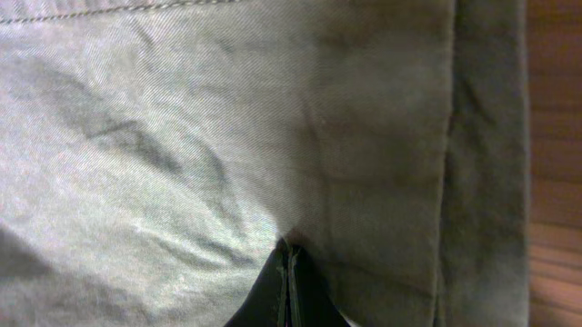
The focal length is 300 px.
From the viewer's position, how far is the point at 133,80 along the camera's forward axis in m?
0.10

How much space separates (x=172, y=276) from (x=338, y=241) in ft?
0.22

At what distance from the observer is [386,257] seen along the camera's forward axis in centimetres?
8.8

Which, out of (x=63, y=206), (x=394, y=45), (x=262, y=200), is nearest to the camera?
(x=394, y=45)

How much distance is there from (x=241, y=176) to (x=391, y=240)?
1.96 inches

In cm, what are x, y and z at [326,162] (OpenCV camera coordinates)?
(1.1, 0.0, 8.9)

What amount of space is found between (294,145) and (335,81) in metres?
0.02

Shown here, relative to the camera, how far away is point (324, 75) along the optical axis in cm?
8.1

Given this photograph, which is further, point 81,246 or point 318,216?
point 81,246

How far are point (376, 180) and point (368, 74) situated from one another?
30 millimetres

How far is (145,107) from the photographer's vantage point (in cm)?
9.8

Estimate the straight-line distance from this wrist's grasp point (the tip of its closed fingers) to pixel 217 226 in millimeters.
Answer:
27

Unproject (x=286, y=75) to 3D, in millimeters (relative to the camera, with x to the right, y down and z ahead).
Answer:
(0, -25, 84)

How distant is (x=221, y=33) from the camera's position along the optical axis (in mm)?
84

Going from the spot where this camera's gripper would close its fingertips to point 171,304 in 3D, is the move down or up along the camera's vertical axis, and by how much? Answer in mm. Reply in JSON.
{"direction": "down", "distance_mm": 21}

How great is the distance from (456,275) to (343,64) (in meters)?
0.07

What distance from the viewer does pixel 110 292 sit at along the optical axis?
0.403ft

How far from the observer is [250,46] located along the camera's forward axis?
0.08m

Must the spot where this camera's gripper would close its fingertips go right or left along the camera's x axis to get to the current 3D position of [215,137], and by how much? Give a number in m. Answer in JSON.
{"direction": "left", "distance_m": 0.023}

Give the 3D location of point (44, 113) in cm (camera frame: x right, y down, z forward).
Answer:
(-9.2, -1.8, 11.0)

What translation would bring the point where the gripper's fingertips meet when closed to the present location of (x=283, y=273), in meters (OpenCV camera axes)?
(-0.001, -0.007, -0.021)

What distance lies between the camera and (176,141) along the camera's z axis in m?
0.10

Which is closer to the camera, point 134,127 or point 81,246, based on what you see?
point 134,127

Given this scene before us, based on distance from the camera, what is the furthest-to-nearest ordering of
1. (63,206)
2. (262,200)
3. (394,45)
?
(63,206)
(262,200)
(394,45)

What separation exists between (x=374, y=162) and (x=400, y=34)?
0.110ft

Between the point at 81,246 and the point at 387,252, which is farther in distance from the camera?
the point at 81,246

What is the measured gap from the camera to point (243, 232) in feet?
0.32
